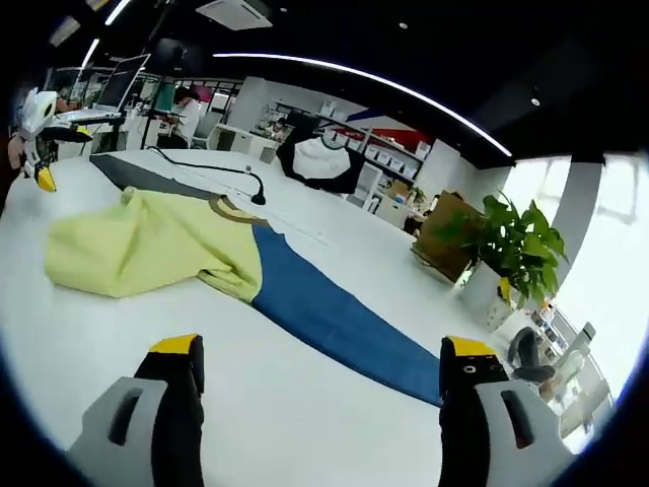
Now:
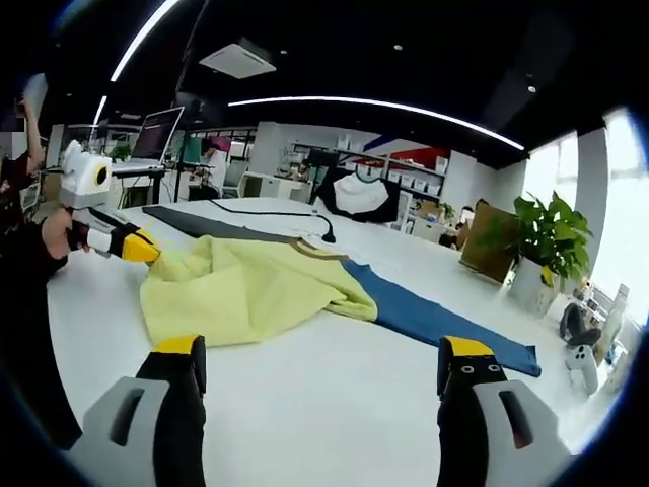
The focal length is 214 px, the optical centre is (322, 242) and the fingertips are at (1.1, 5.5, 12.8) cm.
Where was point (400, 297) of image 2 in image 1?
[303, 279]
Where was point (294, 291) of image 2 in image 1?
[173, 251]
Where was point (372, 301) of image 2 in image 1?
[259, 278]
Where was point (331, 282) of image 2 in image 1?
[215, 248]
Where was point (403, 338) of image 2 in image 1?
[274, 326]
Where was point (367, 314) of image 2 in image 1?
[242, 291]
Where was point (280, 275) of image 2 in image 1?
[166, 231]
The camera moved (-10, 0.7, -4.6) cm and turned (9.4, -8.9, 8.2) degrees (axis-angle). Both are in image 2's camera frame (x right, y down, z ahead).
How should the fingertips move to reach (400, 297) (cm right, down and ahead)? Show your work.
Match in image 1: (303, 279)
Lens distortion: too large to triangulate
Depth ≈ 33.3 cm
Right of the camera ≈ 13.0 cm
Down from the camera ≈ 9.2 cm
From the fingertips = (right, down, depth) - fingertips = (13.0, 9.2, 33.3) - (1.1, 5.5, 12.8) = (11.9, 3.7, 20.5) cm
Would the fingertips close on that exact spot? no
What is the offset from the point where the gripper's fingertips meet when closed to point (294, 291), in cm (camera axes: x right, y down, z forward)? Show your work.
Match in image 1: (173, 251)
Lens distortion: too large to triangulate
Depth ≈ 24.9 cm
Right of the camera = (x - centre x) × depth / focal length = (294 - 322) × 24.9 / 214 = -3.3 cm
Down from the camera = (y - centre y) × depth / focal length = (291 - 242) × 24.9 / 214 = 5.7 cm
From the fingertips = (right, down, depth) - fingertips = (-3.3, 5.7, 24.9) - (1.1, 5.5, 12.8) = (-4.4, 0.2, 12.1) cm
Would the fingertips close on that exact spot? no
